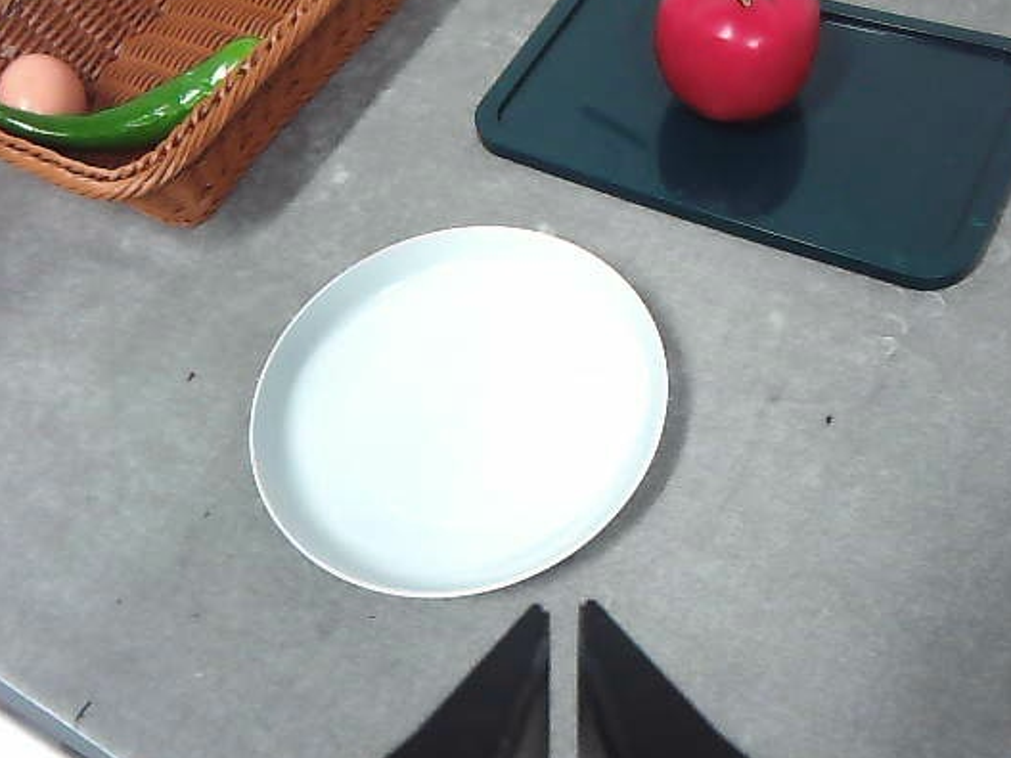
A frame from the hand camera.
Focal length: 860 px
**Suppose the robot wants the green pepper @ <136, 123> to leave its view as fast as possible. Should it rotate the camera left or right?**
right

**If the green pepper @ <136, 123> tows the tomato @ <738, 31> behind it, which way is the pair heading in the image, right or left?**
left

